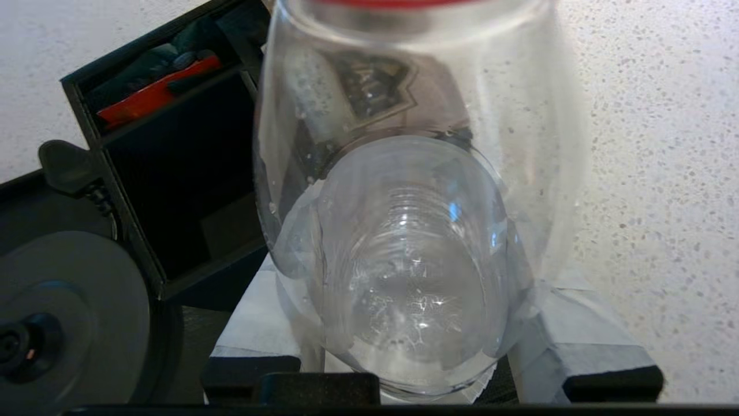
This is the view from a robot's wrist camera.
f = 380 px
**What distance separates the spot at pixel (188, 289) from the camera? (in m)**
Approximately 0.171 m.

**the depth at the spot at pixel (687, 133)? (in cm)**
I'd estimate 23.2 cm.

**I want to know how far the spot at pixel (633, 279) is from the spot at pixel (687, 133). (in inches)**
Roughly 4.1 in in a straight line.

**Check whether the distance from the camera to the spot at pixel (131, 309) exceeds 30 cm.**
Nope

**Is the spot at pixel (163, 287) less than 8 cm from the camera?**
Nope

